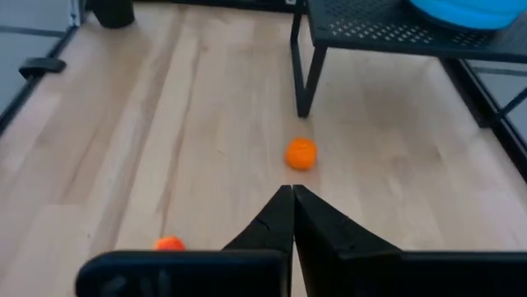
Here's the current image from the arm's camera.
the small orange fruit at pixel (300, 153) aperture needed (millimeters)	39
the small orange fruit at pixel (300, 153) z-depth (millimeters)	341
